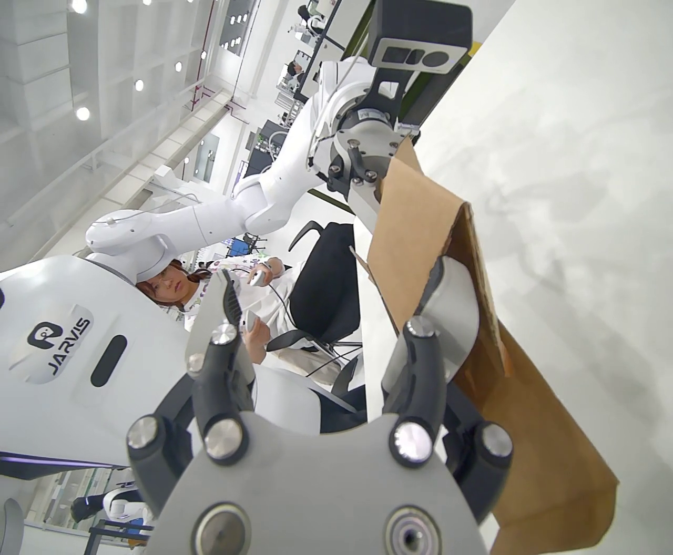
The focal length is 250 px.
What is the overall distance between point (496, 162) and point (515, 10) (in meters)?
0.31

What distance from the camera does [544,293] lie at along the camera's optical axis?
239 millimetres

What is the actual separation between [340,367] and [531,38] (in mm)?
1040

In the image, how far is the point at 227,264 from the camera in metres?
1.04

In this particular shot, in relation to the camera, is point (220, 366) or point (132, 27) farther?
point (132, 27)

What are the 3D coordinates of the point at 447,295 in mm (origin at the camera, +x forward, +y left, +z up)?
(84, -40, -11)

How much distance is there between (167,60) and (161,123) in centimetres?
132.6

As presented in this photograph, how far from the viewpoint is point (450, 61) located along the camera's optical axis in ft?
0.56

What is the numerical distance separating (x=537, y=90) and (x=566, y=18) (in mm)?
114

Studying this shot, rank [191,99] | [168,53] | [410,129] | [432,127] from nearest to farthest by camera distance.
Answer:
[410,129]
[432,127]
[168,53]
[191,99]

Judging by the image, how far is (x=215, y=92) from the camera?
6.39 metres

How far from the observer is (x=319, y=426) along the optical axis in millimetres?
570

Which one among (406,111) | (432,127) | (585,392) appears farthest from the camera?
(406,111)

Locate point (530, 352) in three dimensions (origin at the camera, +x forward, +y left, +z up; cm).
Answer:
(23.5, -19.8, -8.9)

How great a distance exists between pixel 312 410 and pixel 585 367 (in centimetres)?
52.2

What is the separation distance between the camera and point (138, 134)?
5.14 metres

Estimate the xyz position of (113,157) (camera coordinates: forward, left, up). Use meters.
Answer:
(4.783, 4.364, 2.123)

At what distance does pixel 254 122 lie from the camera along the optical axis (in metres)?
6.45

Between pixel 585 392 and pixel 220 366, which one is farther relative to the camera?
pixel 585 392

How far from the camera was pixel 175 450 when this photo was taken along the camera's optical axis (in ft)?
0.20

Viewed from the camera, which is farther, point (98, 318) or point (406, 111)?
point (406, 111)

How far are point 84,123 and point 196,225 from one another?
5784 mm

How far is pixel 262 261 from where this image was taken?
1061mm
